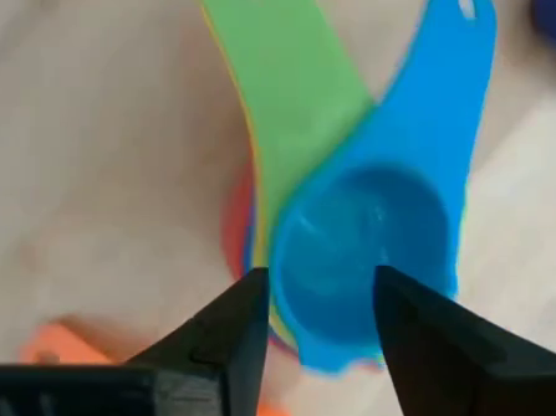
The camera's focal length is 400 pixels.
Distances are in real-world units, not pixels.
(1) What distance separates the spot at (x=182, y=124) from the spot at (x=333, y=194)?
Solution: 7.1 centimetres
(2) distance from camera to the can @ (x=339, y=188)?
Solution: not in the image
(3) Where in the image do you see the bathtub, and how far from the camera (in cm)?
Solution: no bathtub in this image
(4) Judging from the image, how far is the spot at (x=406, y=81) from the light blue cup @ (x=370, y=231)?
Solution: 5.0 centimetres
